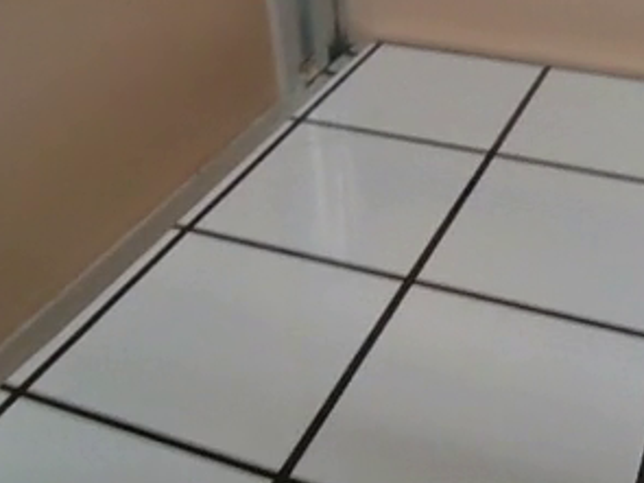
1. For the log: distance between the surface at column 409, row 215 and the surface at column 134, row 108?
(A) 15 cm (B) 9 cm
A
2. Guess how far the surface at column 7, row 79 is from the lens.
(A) 36 cm (B) 21 cm (C) 62 cm
A
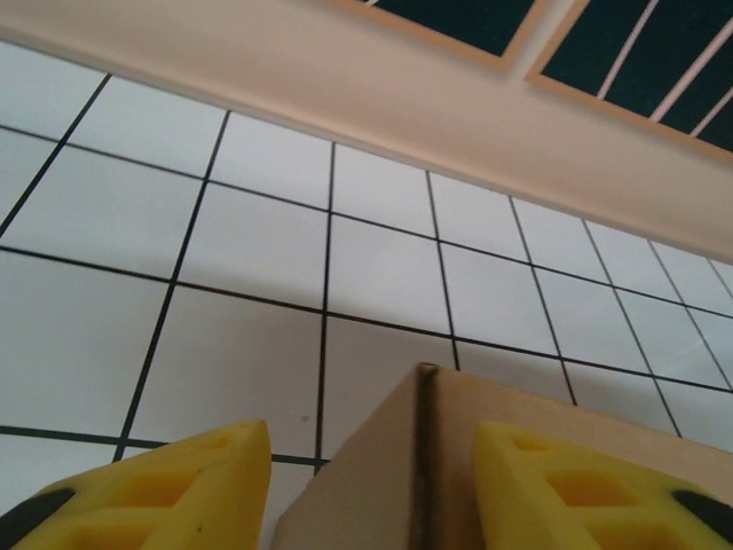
3. For the log: distance between the surface at column 377, row 226 and the surface at column 50, row 353?
(A) 91 cm (B) 174 cm (C) 24 cm (D) 47 cm
C
4. Guess how far the surface at column 668, row 317 is from the lens.
(A) 46 cm (B) 12 cm (C) 23 cm
A
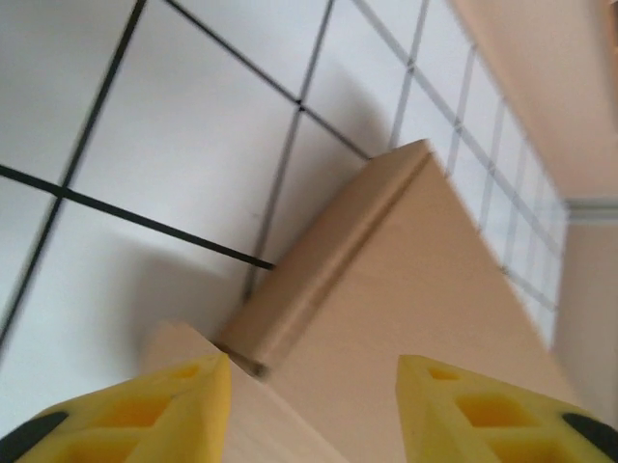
5. For the log: distance between the surface at column 191, row 310 and the surface at column 482, row 82?
(A) 77 cm (B) 143 cm (C) 41 cm
C
6. Guess how far the surface at column 482, row 82 is from the lens.
(A) 43 cm (B) 89 cm
A
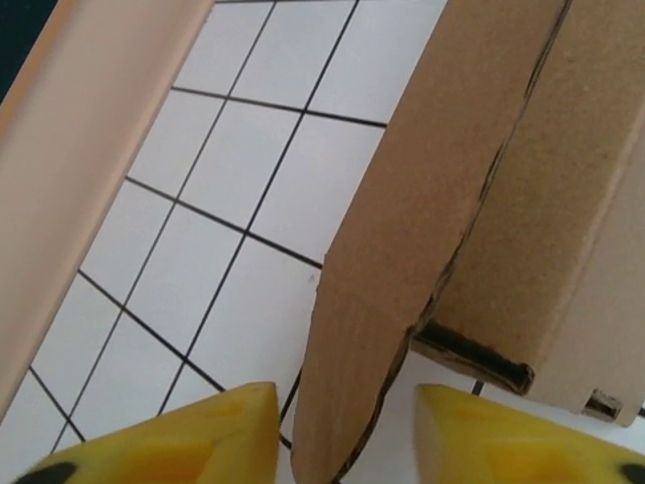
7. For the log: distance between the surface at column 319, row 236 and the surface at column 77, row 343?
(A) 18 cm (B) 27 cm
B
8. Guess how far the surface at column 55, row 53 is from the lens.
(A) 48 cm (B) 84 cm
A
